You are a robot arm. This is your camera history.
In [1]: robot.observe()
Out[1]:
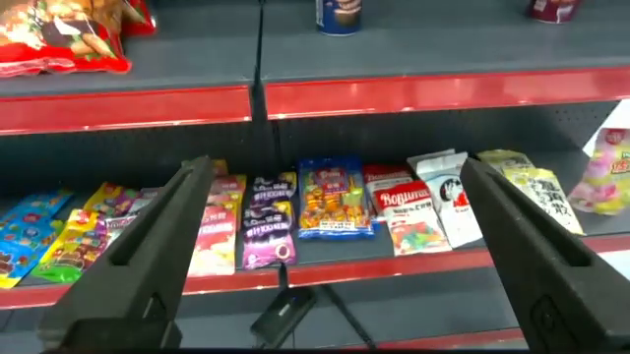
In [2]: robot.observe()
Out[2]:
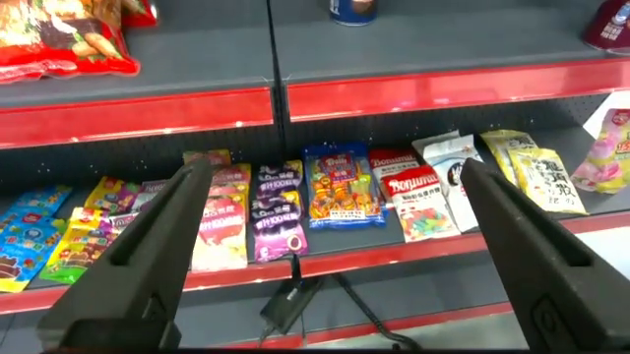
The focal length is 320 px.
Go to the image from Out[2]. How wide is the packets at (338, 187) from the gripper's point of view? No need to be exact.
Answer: Approx. 15 centimetres
